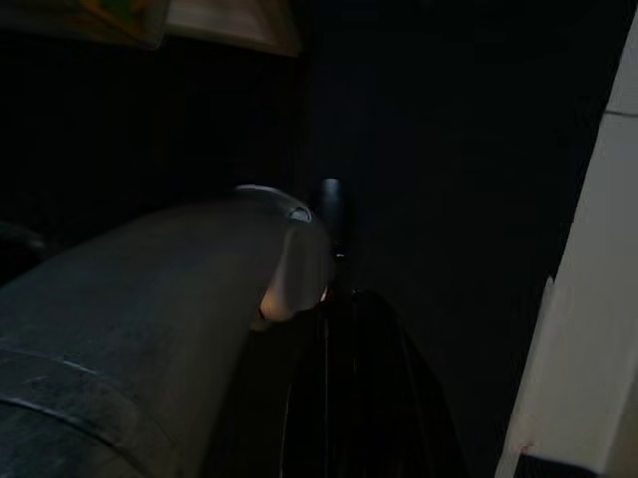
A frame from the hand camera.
- In this picture, how far from the camera is the spot at x=537, y=383 in inches? Format: JSON
- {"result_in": 25.8}
- distance camera the spot at x=324, y=133
(Unit: inches) Format: JSON
- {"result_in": 25.5}
- In the actual world, the spot at x=373, y=157 is how far from the spot at x=324, y=133 in inches? Format: JSON
- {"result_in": 3.4}
- Estimate the camera's range to the spot at x=373, y=157. (Unit: inches) Format: JSON
- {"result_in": 25.6}
- Is it more than 12 in from the camera to the spot at x=296, y=29? Format: JSON
- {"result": true}
- Is the spot at x=605, y=401 more than 50 in from where the picture was taken? Format: JSON
- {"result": false}
- Estimate the camera's range to the spot at x=73, y=407. (Unit: inches) Format: JSON
- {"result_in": 3.6}
